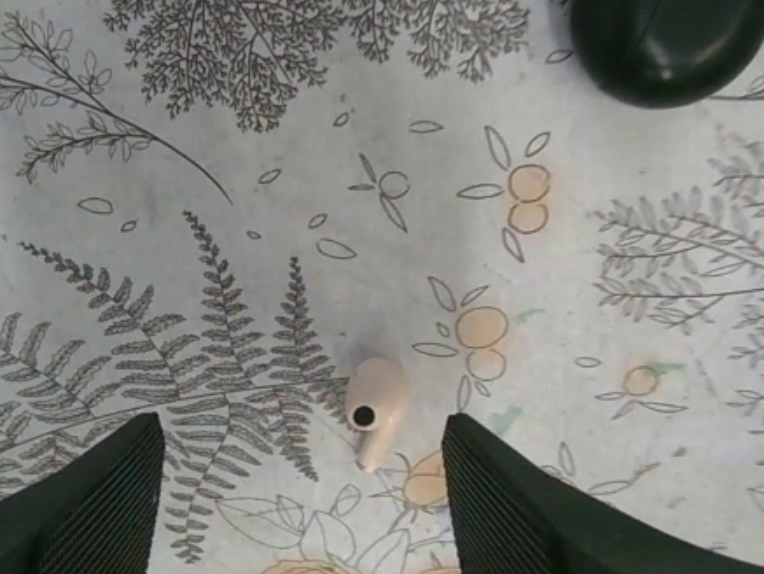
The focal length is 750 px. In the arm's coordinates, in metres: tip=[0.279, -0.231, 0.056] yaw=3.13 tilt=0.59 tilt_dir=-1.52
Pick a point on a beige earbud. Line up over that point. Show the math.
Beige earbud: pixel (378, 394)
Going straight down, the gripper lands at: (316, 352)
Offset right in the picture ≈ 0.016 m
Offset up in the picture ≈ -0.007 m
Picture right, in the arm's axes = (cos(yaw), sin(yaw)) = (cos(3.13), sin(3.13)) = (-1.000, 0.012)
Picture up, in the arm's axes = (-sin(yaw), cos(yaw)) = (-0.012, -1.000)
Move = offset right · picture right + offset up · picture up = 0.016 · (-1.000, 0.012) + (-0.007) · (-0.012, -1.000) = (-0.016, 0.007) m
Target = tip + move = (0.279, -0.231) + (-0.016, 0.007) = (0.263, -0.224) m
Distance to move = √((-0.016)² + 0.007²) = 0.017 m
Lined up already (within 0.02 m)? 0.017 < 0.02, so yes
